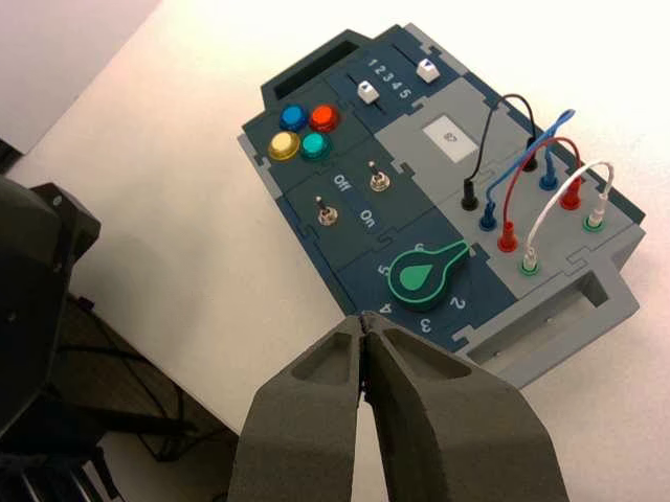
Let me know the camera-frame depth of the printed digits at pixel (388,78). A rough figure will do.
roughly 0.44 meters
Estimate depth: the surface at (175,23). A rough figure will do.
roughly 0.76 meters
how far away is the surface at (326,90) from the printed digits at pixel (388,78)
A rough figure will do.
roughly 0.07 meters
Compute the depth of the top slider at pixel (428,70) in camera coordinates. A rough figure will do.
roughly 0.41 meters
